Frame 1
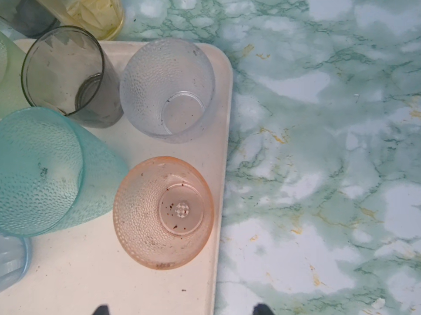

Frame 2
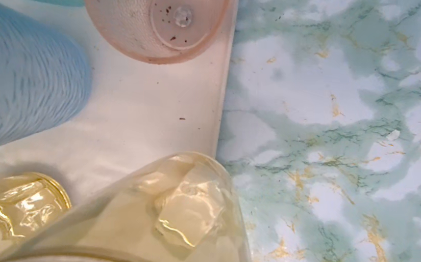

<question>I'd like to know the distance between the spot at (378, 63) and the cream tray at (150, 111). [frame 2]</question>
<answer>6.9 inches</answer>
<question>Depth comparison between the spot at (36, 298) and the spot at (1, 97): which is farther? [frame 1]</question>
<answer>The spot at (36, 298)</answer>
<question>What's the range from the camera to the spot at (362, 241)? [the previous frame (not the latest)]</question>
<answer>10.6 inches</answer>
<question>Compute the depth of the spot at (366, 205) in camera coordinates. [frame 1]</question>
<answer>10.8 inches</answer>
